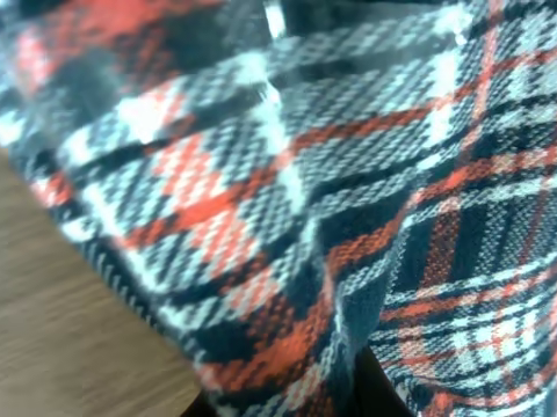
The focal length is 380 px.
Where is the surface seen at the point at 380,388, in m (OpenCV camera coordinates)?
(0.017, 0.030, 0.062)

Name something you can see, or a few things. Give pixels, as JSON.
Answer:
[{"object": "plaid cloth", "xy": [305, 209]}]

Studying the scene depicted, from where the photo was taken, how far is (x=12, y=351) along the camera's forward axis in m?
0.095

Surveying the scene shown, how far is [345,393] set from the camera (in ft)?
0.204

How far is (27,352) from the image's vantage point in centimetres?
9.7

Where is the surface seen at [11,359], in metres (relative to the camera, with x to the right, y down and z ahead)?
(-0.065, 0.037, 0.095)

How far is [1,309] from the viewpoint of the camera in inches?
3.56

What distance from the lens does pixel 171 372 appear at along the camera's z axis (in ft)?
0.384

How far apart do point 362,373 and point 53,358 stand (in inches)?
3.17

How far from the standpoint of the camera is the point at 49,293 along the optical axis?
93 millimetres

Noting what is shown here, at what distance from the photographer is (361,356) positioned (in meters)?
0.072

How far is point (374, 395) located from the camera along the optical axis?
0.060m
